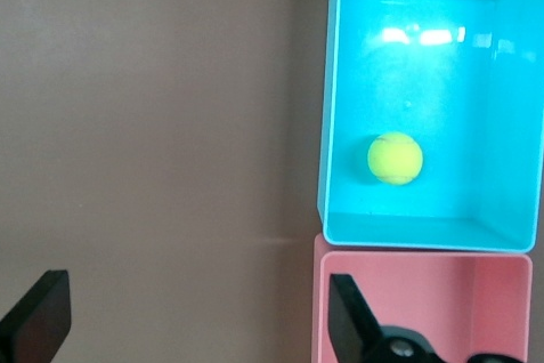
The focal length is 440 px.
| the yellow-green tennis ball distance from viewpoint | 53.1 cm |
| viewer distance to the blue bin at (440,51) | 58.1 cm |
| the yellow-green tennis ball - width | 6.4 cm |
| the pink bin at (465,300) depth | 59.9 cm |
